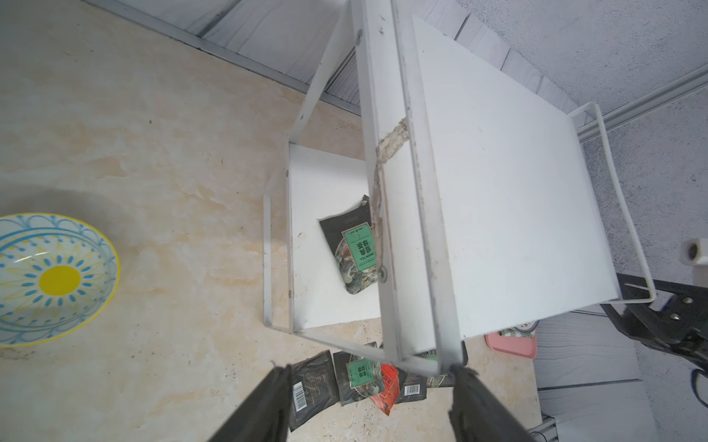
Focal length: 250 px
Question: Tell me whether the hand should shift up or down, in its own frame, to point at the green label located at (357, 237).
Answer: down

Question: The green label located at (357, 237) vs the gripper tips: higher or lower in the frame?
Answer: higher

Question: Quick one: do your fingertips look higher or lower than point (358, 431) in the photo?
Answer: higher

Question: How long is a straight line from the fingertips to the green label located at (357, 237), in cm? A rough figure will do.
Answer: 20 cm

